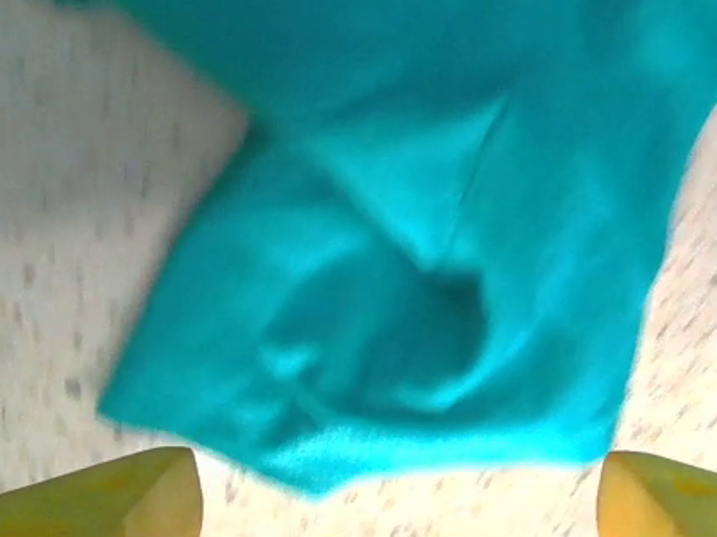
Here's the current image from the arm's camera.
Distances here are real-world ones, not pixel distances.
Point 237,289 and point 558,430 sit about 8.9 centimetres from each other.
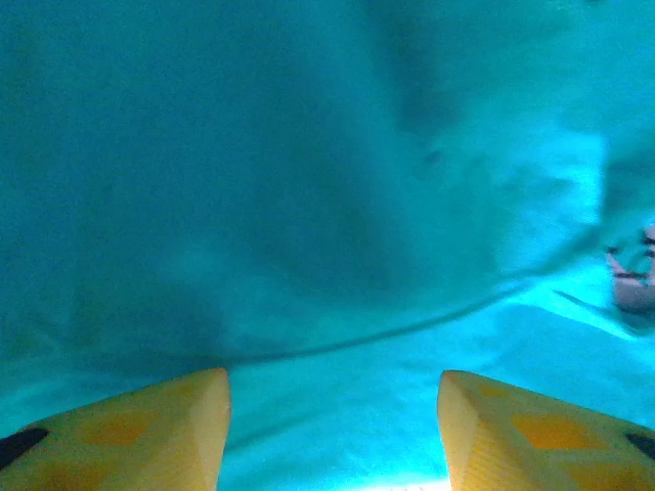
Point 509,414 and point 328,338 sit about 5.1 centimetres from each other.
